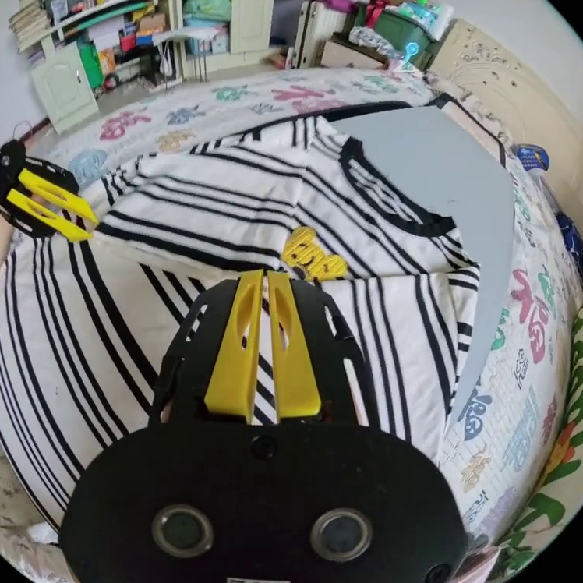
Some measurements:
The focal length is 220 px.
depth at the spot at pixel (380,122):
552 millimeters.
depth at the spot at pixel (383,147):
482 millimeters.
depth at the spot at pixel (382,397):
264 millimeters.
